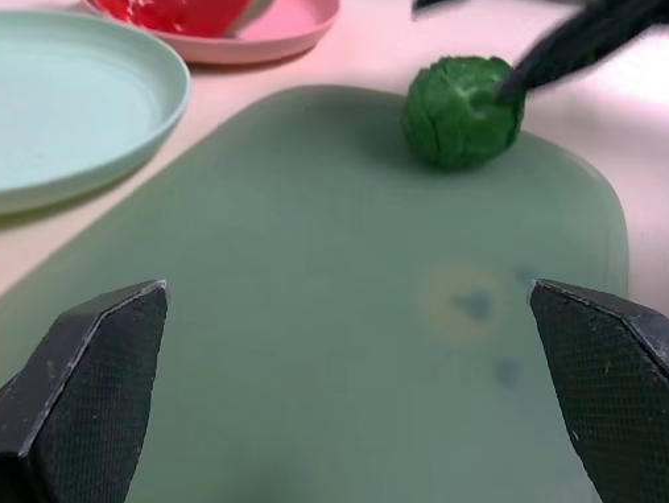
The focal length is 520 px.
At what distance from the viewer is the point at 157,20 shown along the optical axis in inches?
13.28

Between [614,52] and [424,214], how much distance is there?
11.0 cm

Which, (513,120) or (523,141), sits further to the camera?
(523,141)

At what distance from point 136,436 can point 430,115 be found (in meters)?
0.211

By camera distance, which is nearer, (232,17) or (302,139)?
(302,139)

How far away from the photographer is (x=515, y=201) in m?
0.266

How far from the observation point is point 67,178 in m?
0.207

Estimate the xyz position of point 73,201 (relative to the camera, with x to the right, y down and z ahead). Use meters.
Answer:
(-0.118, -0.023, 0.227)

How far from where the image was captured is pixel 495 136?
10.15 inches

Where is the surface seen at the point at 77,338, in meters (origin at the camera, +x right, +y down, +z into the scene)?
(-0.035, 0.012, 0.068)

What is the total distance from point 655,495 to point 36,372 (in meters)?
0.081

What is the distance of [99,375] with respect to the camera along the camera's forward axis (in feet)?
0.228

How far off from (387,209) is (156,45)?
0.178 meters

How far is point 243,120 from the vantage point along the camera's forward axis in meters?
0.297

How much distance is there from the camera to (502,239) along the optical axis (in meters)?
0.242

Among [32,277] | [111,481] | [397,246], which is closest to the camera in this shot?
[111,481]

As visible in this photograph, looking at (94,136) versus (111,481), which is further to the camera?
(94,136)

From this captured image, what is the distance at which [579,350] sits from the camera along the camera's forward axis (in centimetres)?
8.7

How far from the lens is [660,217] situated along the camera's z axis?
278 mm

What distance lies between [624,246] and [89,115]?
28.1 centimetres

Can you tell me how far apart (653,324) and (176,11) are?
0.342 meters

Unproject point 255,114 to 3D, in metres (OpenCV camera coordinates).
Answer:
(-0.047, -0.081, 0.304)

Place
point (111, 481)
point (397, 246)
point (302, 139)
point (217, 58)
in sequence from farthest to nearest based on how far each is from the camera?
point (217, 58), point (302, 139), point (397, 246), point (111, 481)
